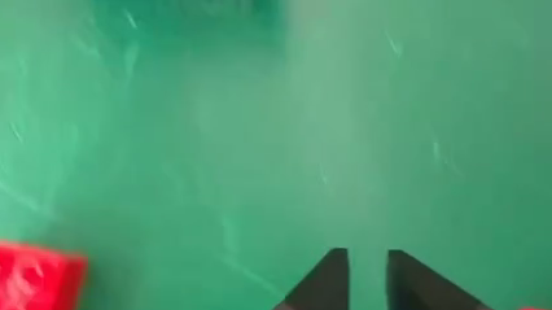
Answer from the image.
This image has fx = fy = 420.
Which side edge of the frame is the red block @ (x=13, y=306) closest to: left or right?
Left.

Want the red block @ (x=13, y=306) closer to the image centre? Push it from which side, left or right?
Left.

